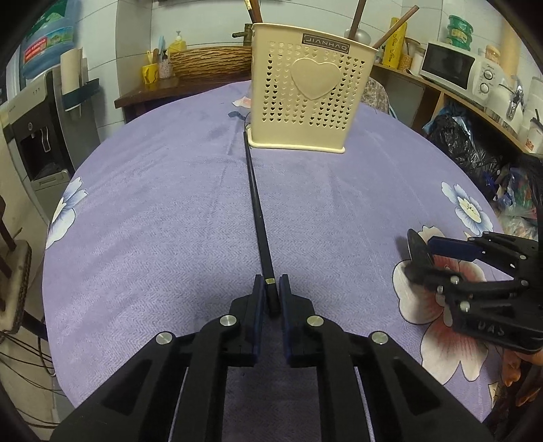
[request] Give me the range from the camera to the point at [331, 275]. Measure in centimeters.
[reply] About 14.0 centimeters
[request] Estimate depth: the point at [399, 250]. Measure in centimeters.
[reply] About 16.1 centimeters
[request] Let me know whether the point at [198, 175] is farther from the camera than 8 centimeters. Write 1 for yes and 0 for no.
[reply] 1
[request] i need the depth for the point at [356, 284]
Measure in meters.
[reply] About 0.136 meters
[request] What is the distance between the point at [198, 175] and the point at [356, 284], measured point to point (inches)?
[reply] About 6.8 inches
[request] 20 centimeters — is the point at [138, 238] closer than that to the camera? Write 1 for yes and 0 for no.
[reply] 1
